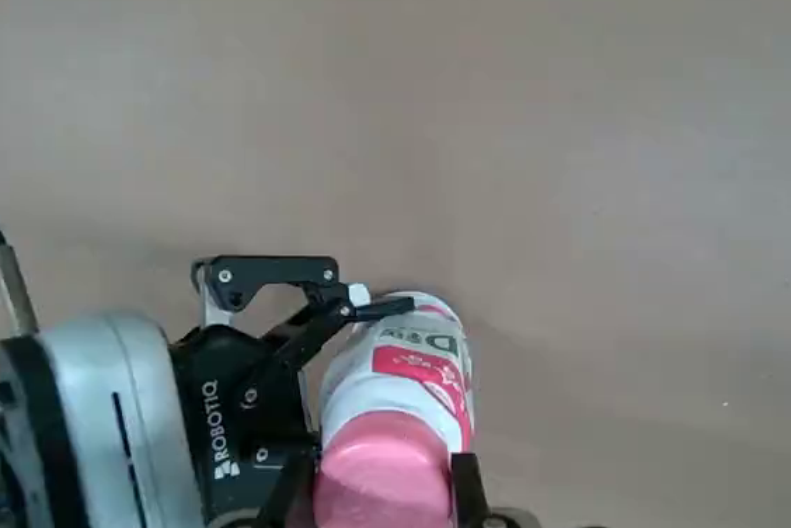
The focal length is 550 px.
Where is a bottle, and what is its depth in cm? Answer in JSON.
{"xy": [396, 395], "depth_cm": 17.4}
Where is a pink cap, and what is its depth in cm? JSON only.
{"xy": [383, 482], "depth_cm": 14.6}
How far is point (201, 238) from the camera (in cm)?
34.3
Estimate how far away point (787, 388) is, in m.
0.341
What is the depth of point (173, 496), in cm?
13.1
